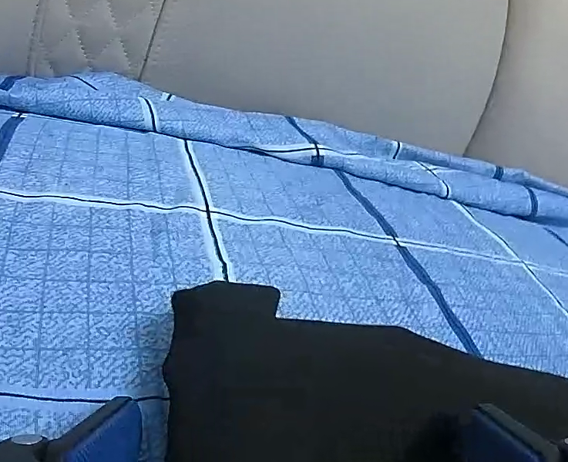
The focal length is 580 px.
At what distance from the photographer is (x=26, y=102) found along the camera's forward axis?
1.037ft

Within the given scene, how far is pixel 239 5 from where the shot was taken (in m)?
0.373

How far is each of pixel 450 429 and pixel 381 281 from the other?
0.115 m

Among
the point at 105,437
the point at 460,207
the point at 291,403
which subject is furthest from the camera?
the point at 460,207

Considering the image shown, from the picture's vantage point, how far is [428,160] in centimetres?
45.2

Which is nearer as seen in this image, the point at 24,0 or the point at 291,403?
the point at 291,403

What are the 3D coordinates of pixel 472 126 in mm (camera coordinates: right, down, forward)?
(166, -94, 486)

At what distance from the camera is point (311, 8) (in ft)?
1.284

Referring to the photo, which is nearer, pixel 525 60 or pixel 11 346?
pixel 11 346

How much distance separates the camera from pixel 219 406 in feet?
0.469

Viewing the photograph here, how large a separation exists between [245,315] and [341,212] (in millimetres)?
152

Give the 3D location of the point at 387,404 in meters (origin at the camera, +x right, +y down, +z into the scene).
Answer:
(0.028, 0.048, 0.152)

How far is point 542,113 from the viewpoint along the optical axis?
49.1 cm

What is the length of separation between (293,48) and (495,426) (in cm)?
32.9

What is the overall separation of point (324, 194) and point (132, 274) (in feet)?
0.487

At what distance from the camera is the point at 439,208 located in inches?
15.08

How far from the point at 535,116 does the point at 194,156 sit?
0.335 meters

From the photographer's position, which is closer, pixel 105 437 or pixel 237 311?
pixel 105 437

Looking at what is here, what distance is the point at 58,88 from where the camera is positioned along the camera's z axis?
0.331 m

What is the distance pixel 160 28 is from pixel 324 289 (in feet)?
0.742

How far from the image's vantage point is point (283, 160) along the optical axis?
371 mm

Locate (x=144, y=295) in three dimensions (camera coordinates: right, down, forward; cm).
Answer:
(-5.0, 2.3, 20.2)

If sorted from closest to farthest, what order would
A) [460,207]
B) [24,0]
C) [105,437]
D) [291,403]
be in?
1. [105,437]
2. [291,403]
3. [24,0]
4. [460,207]
